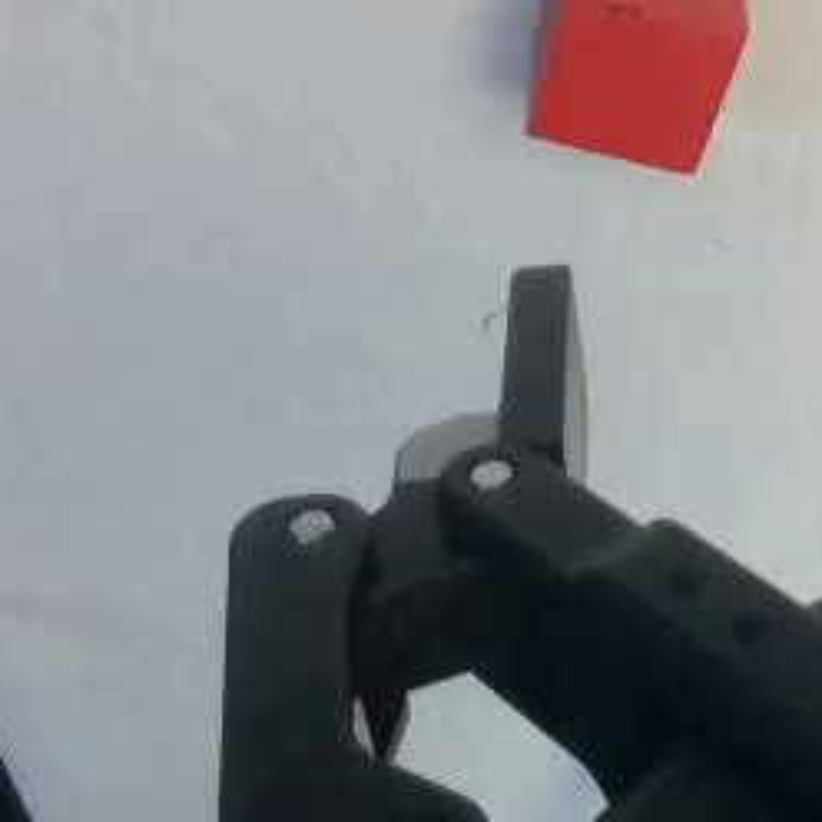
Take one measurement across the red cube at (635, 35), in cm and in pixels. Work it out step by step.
Actual size ~ 5.2 cm
Edges: (546, 13), (736, 61)
Size in pixels = sqrt((736 - 546)**2 + (61 - 13)**2) = 196 px
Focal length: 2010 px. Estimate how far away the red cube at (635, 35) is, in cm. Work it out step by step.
Distance = focal length * actual size / size in pixels = 2010 * 5.2 / 196 = 53.3 cm
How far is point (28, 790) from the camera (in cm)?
84.9
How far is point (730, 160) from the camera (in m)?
0.627
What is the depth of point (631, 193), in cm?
63.6
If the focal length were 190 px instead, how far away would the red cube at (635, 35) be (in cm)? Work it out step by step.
Distance = focal length * actual size / size in pixels = 190 * 5.2 / 196 = 5.0 cm
